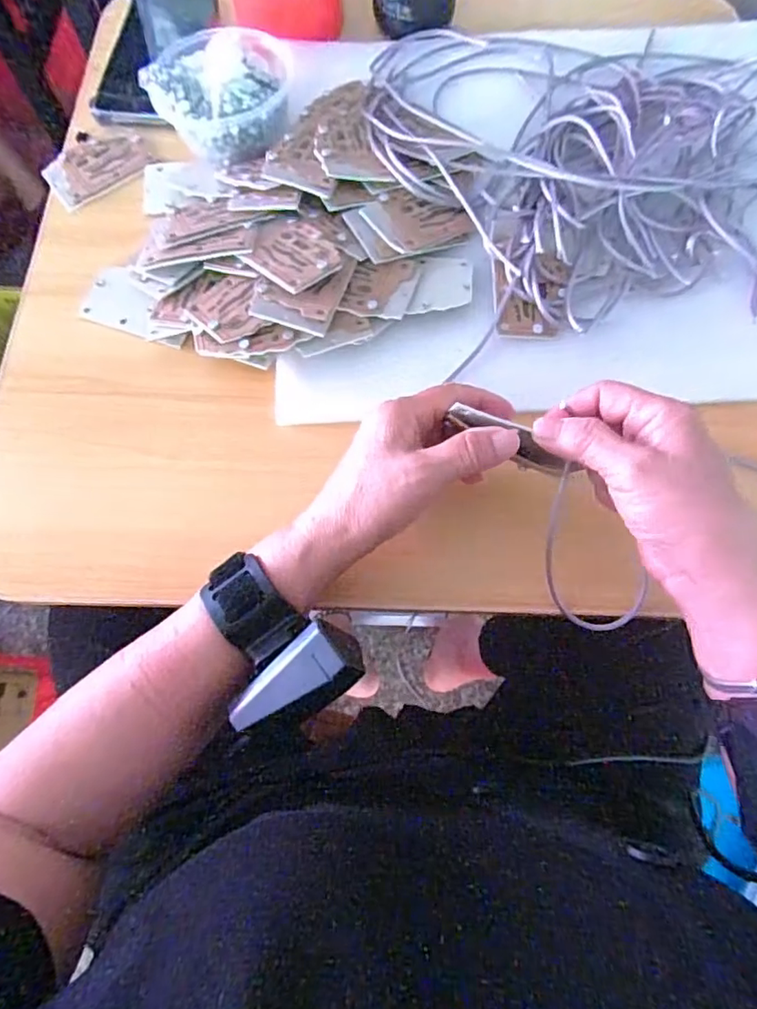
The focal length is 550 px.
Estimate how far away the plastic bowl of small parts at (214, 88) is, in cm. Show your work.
Edge pixels: (138, 82), (288, 82)
True size ≈ 11.7 cm
Size in pixels = 288 - 138 = 150 px
Depth = focal length × true size / size in pixels = 550 × 11.7 / 150 = 42.9 cm
